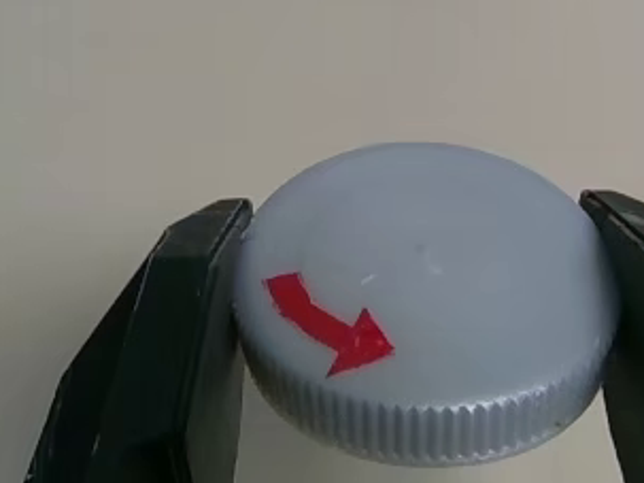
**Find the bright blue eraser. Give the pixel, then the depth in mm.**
I can't spot any bright blue eraser.

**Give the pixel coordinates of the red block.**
I can't tell, because I don't see any red block.

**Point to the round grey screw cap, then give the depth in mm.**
(426,298), 102 mm

